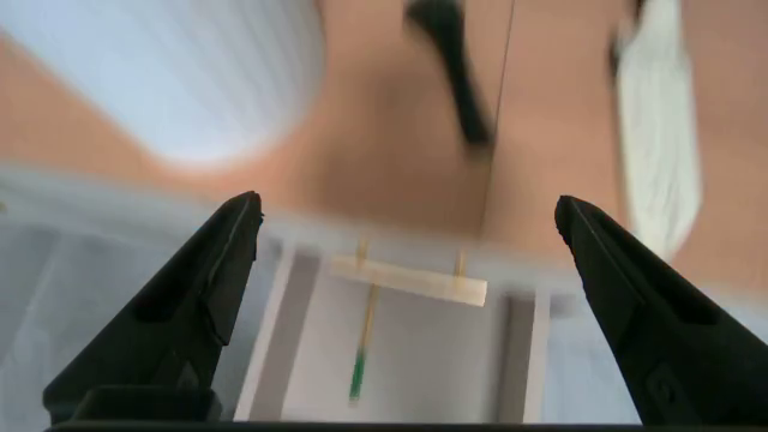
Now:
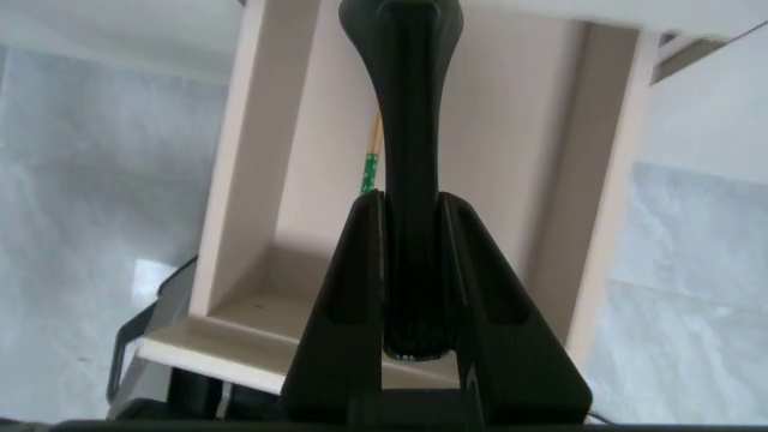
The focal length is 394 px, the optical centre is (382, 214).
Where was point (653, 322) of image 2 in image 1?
out of view
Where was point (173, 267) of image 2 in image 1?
out of view
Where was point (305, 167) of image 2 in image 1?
[307, 367]
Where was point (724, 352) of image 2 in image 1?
out of view
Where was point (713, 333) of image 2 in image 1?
out of view
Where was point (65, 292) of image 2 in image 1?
out of view
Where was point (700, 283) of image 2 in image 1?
out of view
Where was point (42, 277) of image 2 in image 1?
out of view
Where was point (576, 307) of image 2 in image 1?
out of view
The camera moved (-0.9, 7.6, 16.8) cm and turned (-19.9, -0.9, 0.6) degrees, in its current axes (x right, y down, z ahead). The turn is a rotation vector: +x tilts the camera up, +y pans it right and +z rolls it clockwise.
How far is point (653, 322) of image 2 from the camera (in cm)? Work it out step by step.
Same point in image 1: out of view, so can't triangulate
Depth ≈ 78.8 cm
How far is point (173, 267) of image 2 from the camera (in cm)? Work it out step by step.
Same point in image 1: out of view, so can't triangulate
Depth ≈ 93.6 cm
